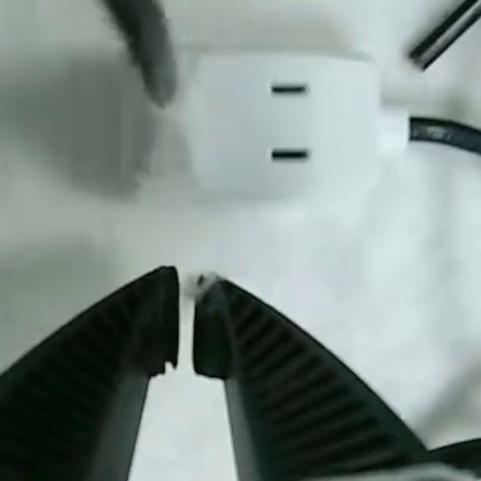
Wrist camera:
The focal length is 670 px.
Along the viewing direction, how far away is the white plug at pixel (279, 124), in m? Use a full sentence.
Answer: From the lens, the white plug at pixel (279, 124) is about 0.136 meters away.
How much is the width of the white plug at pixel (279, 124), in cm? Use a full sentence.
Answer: Side to side, the width of the white plug at pixel (279, 124) is about 2.9 centimeters.
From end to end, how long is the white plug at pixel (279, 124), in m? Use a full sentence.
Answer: The object referred to as the white plug at pixel (279, 124) is roughly 0.048 meters long.
